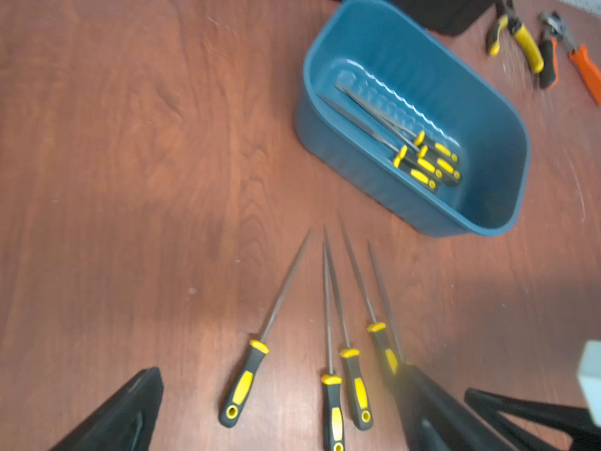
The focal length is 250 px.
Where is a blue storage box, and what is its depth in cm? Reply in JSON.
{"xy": [374, 52], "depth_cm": 29.9}
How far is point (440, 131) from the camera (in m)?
0.33
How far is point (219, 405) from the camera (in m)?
0.21
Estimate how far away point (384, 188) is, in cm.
24.9
